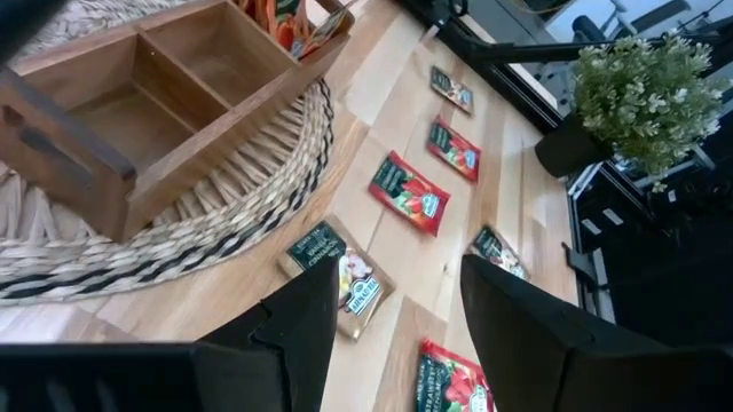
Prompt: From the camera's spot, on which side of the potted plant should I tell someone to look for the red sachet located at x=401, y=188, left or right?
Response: left

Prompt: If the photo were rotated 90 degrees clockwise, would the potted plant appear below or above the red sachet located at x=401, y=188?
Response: below

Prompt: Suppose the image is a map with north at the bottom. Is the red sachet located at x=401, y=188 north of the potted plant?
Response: yes

